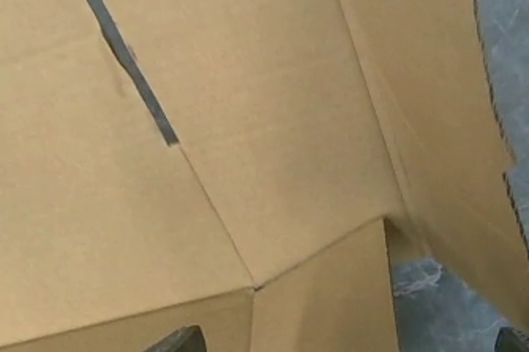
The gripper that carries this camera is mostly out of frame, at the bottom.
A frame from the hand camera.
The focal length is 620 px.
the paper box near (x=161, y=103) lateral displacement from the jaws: left by 5.7 centimeters
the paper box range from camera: 18.7 centimeters
